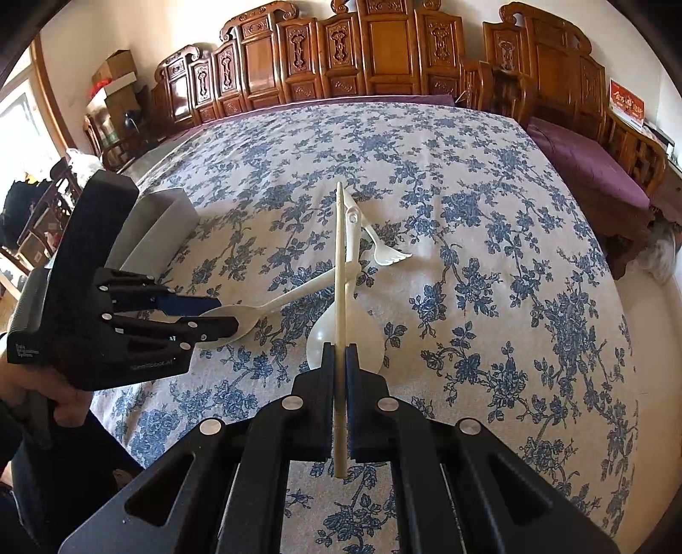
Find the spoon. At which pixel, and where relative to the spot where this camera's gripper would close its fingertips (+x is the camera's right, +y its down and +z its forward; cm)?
(273, 305), offset (-5.6, -2.2, 8.3)

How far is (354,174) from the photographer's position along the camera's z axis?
0.330 m

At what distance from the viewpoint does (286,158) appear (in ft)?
1.269

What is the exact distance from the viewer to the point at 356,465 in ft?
0.452

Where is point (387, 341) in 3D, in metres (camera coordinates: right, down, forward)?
(0.035, 0.040, 0.187)

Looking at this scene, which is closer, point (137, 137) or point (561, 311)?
point (561, 311)

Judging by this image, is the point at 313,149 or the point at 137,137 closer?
the point at 313,149

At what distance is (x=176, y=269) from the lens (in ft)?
0.898

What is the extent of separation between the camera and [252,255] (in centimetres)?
26.3

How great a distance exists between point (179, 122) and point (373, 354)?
2.081 metres

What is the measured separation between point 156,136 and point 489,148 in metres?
2.183

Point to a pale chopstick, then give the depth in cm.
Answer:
[340,273], 15.4 cm

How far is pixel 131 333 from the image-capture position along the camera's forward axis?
119 mm

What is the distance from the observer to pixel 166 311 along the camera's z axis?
179 mm

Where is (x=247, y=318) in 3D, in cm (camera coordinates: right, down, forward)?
(-7.7, 2.6, 20.9)

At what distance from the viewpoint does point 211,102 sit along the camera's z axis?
1.222 meters

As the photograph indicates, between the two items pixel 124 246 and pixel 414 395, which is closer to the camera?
pixel 414 395

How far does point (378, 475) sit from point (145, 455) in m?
0.195

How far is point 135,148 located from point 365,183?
198.4 centimetres
